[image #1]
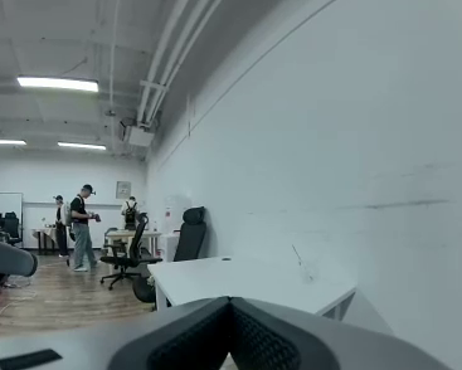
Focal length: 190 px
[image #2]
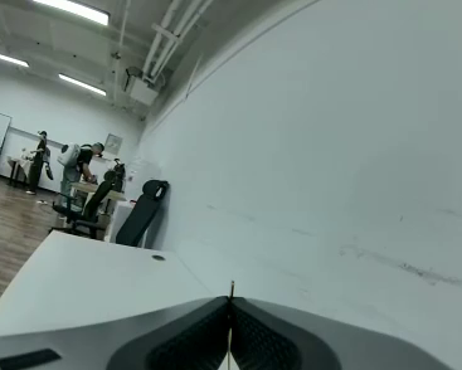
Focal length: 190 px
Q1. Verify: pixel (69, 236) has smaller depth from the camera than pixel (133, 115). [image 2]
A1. Yes.

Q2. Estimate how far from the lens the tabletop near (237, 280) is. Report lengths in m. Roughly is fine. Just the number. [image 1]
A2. 0.8

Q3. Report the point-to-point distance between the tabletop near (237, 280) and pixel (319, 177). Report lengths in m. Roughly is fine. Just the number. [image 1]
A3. 0.6

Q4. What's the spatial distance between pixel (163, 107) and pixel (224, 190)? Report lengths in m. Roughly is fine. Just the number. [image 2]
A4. 3.1

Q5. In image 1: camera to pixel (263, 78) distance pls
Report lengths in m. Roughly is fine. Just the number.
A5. 1.2

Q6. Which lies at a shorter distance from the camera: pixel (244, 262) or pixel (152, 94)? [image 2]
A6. pixel (244, 262)

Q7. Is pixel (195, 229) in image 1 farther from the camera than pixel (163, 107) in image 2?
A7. No.

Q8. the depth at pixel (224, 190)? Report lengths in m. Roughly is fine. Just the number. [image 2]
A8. 0.8

